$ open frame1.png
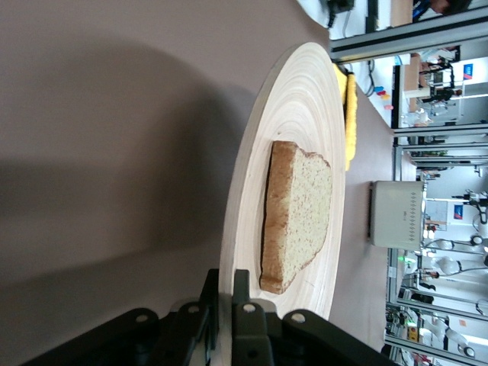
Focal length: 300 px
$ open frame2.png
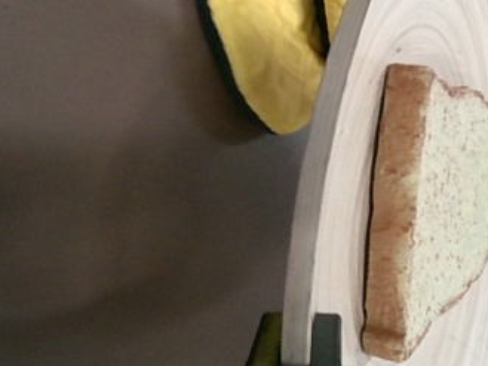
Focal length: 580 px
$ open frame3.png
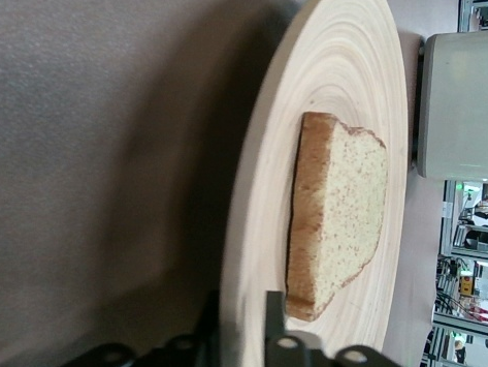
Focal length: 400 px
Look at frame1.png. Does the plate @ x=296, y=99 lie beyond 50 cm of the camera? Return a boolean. False
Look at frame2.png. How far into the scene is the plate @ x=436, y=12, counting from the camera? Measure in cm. 23.8
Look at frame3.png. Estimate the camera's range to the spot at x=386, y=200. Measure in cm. 35.9
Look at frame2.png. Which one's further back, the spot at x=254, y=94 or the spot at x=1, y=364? spot at x=254, y=94
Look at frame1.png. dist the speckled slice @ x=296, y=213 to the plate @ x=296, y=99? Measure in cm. 9.4
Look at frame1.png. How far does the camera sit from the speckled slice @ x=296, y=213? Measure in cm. 24.0
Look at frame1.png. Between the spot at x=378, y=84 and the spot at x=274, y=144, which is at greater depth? spot at x=378, y=84
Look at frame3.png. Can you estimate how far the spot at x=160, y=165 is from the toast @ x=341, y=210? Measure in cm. 12.9
